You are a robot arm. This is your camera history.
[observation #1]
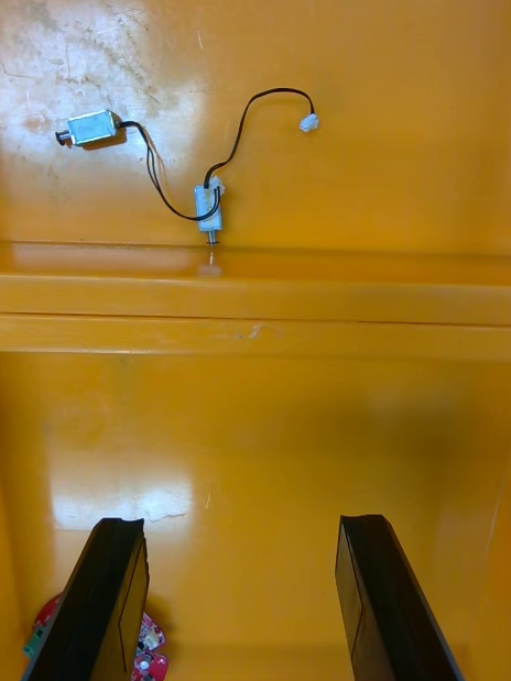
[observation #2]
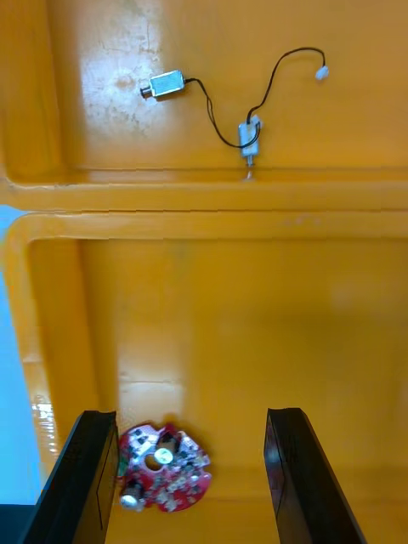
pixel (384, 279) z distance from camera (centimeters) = 25.1
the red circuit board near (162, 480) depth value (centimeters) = 29.6
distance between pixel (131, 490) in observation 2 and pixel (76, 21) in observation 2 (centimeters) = 36.7
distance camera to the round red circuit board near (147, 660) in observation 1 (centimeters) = 27.6
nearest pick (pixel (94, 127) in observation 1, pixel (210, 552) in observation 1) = pixel (94, 127) in observation 1
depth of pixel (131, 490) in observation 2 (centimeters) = 29.5
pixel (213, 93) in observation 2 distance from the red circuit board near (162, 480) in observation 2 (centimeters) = 31.8
